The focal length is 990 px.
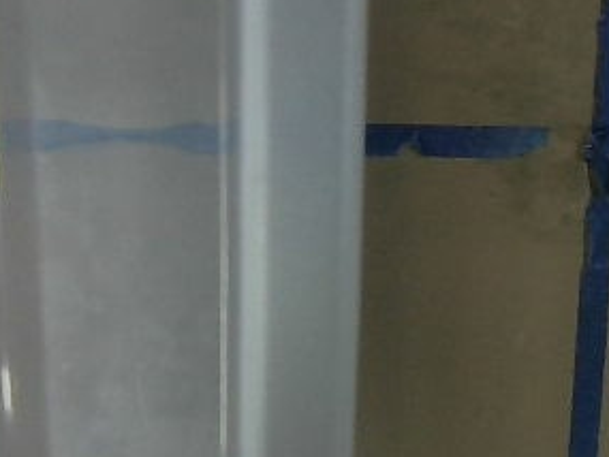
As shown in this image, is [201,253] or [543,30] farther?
[201,253]

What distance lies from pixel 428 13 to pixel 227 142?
0.072 metres

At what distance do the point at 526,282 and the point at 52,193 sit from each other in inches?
5.88

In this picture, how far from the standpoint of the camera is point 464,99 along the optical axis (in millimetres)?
297

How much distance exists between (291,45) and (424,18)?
0.132ft

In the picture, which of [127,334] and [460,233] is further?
[127,334]

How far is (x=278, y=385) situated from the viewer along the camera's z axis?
327 millimetres

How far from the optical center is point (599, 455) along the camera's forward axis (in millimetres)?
320

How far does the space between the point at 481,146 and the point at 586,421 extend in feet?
0.327

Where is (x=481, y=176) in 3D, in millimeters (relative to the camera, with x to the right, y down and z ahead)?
(55, -16, 302)

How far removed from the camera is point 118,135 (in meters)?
0.313

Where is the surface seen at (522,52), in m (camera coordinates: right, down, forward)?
(0.065, -0.053, 0.292)

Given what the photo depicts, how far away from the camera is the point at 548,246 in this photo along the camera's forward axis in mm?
305

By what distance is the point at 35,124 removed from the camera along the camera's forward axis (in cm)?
31.4

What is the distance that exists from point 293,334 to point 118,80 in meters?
0.094

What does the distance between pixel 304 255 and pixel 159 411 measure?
7.2 centimetres

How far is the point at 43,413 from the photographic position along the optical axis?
33.8 centimetres

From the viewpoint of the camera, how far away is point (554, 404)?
12.51 inches

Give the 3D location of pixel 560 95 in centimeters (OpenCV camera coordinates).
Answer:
(7.7, -4.1, 29.3)

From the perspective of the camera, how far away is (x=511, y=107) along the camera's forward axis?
296 mm
